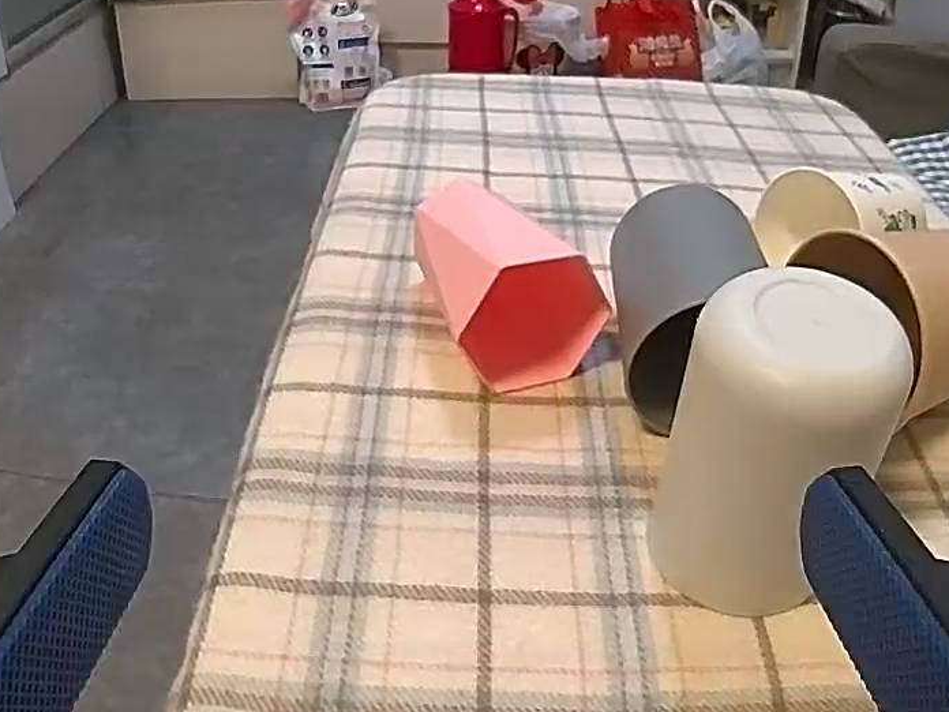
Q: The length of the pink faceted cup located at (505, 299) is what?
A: 10.8 cm
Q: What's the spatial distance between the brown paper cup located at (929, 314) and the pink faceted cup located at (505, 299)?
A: 16.5 cm
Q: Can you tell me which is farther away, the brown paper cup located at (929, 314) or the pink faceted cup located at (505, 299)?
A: the pink faceted cup
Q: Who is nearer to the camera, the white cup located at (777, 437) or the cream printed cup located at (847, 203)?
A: the white cup
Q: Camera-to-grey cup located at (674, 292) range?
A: 30.9 cm
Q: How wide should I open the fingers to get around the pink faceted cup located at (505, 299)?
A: 5.8 cm
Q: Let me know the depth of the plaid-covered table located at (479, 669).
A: 23.6 cm
